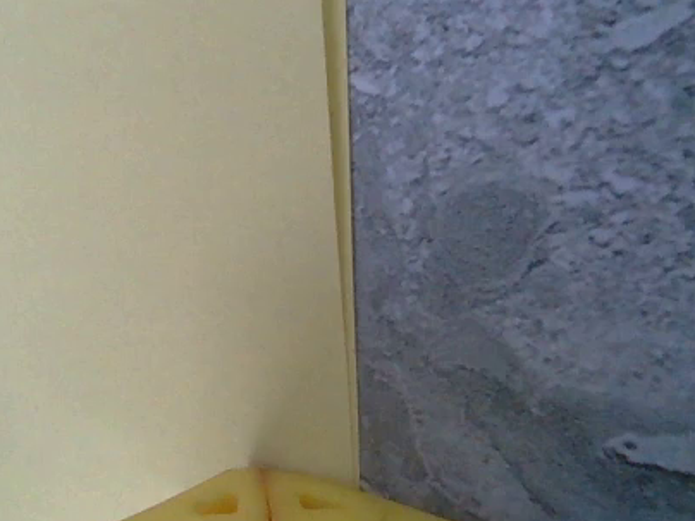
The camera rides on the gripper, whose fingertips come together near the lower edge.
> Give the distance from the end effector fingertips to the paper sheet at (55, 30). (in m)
0.070
